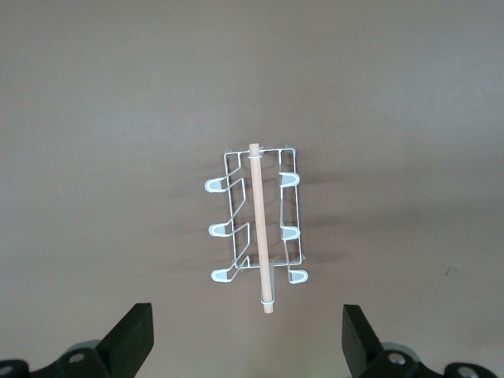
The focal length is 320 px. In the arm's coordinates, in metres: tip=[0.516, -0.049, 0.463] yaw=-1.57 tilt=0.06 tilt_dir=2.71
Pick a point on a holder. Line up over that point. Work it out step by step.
Holder: pixel (257, 220)
Going straight down, the gripper lands at: (266, 217)
Offset right in the image ≈ -0.013 m
Offset up in the image ≈ -0.003 m
Image right, in the arm's axes = (cos(yaw), sin(yaw)) = (cos(-1.57), sin(-1.57)) = (0.001, -1.000)
Image up, in the arm's axes = (-sin(yaw), cos(yaw)) = (1.000, 0.001)
Move = offset right · image right + offset up · image up = -0.013 · (0.001, -1.000) + (-0.003) · (1.000, 0.001) = (-0.003, 0.013) m
Goal = tip + move = (0.516, -0.049) + (-0.003, 0.013) = (0.513, -0.036) m
Length of the move = √((-0.003)² + 0.013²) = 0.013 m
Already lined up (within 0.02 m)? 0.013 < 0.02, so yes
